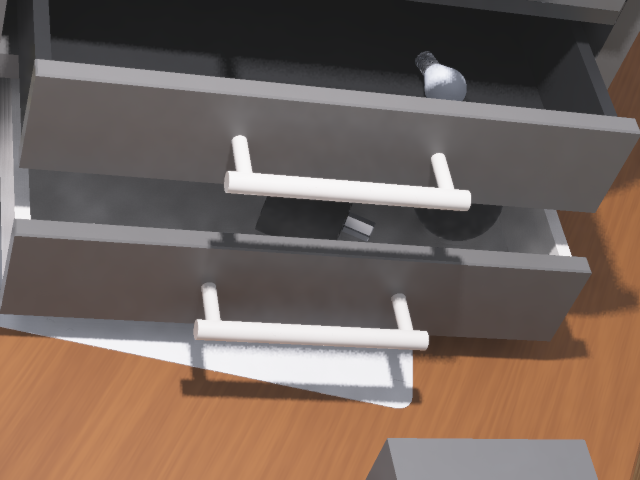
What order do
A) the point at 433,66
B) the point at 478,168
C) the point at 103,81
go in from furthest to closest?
the point at 433,66 → the point at 478,168 → the point at 103,81

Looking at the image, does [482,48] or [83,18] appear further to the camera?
[482,48]

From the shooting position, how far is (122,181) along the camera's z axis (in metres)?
0.90

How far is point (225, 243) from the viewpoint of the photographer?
2.641 feet

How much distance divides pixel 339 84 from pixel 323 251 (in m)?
0.12

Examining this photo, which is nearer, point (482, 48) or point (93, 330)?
point (93, 330)

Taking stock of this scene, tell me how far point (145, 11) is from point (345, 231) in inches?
6.96

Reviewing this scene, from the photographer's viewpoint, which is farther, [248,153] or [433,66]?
[433,66]

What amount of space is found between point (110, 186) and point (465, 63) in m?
0.23

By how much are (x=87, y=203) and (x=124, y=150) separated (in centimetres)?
11.9

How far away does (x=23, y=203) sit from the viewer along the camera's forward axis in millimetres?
801

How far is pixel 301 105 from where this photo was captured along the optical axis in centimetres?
76.9

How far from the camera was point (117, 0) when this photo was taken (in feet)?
2.88

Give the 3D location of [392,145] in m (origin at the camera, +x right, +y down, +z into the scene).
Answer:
(0.038, -0.050, 0.801)

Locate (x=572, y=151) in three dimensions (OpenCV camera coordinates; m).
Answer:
(0.137, -0.048, 0.826)

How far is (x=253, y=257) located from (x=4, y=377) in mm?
148

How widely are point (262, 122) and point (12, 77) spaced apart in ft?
0.52

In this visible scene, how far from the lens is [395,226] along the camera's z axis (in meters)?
0.94

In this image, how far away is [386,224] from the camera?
94.1cm

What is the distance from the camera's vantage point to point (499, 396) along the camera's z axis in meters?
0.90

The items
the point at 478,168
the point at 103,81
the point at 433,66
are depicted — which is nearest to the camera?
the point at 103,81

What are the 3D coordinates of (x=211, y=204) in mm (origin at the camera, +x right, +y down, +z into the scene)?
(-65, -21, 911)

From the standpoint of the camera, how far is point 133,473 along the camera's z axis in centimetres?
79.5
